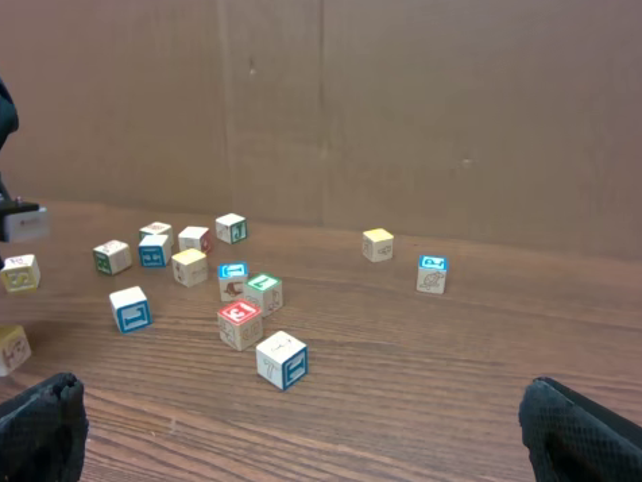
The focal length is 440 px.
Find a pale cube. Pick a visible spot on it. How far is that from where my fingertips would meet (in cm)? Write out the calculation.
Where the fingertips would meet: at (312, 397), depth ≈ 9.5 cm
Pale cube: at (3, 350), depth ≈ 37.1 cm
Forward = object depth - fingertip depth = 37.1 - 9.5 = 27.6 cm
Right of the fingertips ≈ -26.5 cm
Down from the fingertips ≈ 6.2 cm
Distance = sqrt(forward^2 + right^2 + down^2) = sqrt(27.6^2 + (-26.5)^2 + 6.2^2) = 38.8 cm
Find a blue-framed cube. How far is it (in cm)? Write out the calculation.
Position in the image: (132, 309)
Opposite edges: (125, 290), (136, 329)
Size in pixels = sqrt((136 - 125)^2 + (329 - 290)^2) = 41 px
Physical size ≈ 4.0 cm
Depth = focal length * physical size / size in pixels = 440 * 4.0 / 41 = 42.9 cm
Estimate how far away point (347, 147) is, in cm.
60.4
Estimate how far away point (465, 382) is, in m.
0.358
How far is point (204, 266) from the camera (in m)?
0.507
